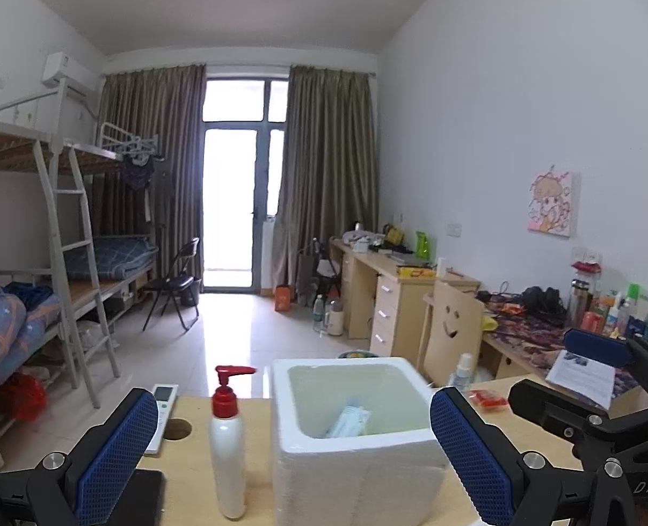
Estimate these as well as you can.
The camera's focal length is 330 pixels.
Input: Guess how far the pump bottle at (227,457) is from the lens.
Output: Roughly 27.9 cm.
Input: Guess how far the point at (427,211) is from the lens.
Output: Roughly 264.4 cm.
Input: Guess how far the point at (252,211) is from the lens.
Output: Roughly 378.6 cm.
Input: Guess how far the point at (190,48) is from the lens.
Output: Roughly 315.1 cm.
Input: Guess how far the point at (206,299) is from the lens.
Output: Roughly 352.0 cm.
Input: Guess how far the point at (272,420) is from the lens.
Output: Roughly 34.5 cm.
